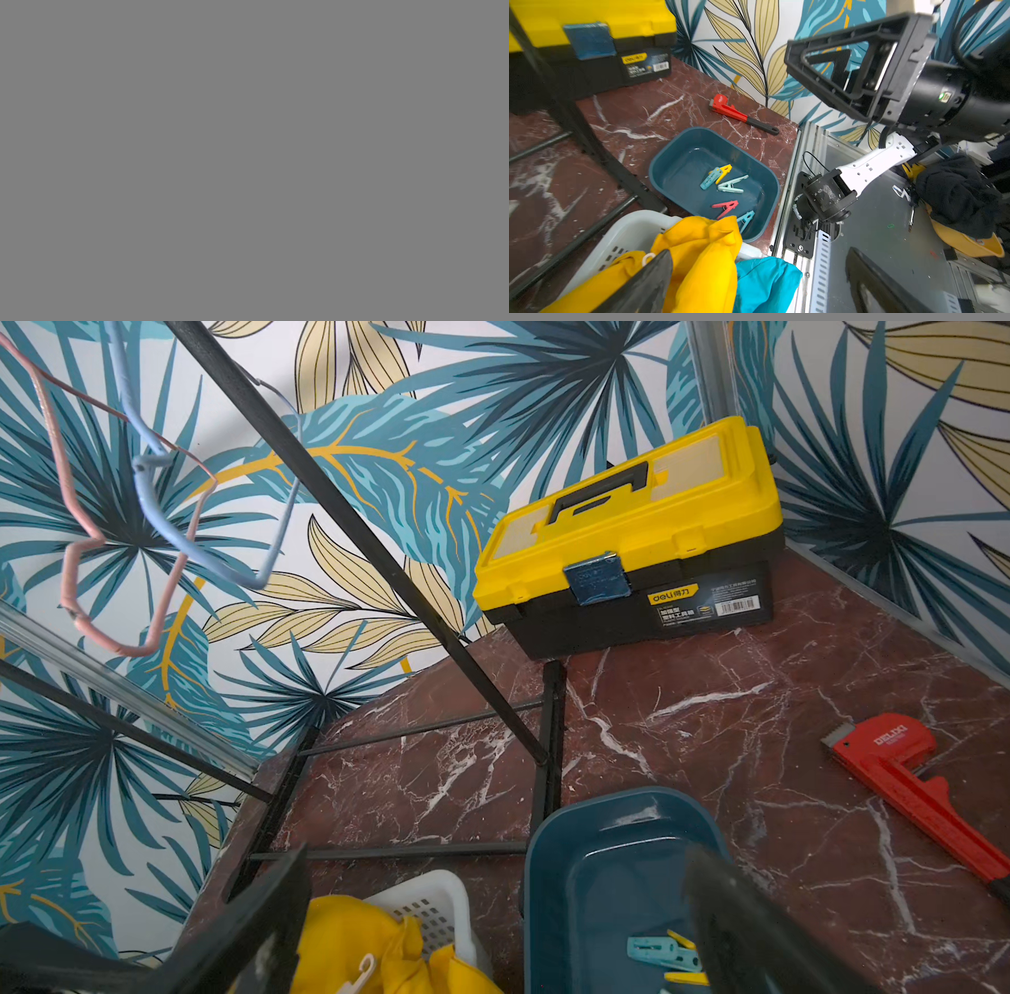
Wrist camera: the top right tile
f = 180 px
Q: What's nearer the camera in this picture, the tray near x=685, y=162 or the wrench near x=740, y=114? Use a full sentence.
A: The tray near x=685, y=162 and the wrench near x=740, y=114 differ in depth, and the closer of them is the tray.
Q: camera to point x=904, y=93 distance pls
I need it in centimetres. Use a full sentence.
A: The range from the camera to point x=904, y=93 is 13.1 centimetres.
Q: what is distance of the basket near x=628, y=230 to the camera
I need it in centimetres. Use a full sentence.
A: Seen from the camera, the basket near x=628, y=230 lies at a depth of 23.9 centimetres.
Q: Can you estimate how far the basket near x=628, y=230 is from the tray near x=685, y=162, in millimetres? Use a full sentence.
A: The segment joining the tray near x=685, y=162 and the basket near x=628, y=230 has a length of 187 millimetres.
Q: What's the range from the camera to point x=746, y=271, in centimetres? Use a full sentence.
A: In this image, the depth of point x=746, y=271 is roughly 24.9 centimetres.
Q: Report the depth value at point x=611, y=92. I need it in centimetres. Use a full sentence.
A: From where the picture was taken, point x=611, y=92 is about 44.0 centimetres away.
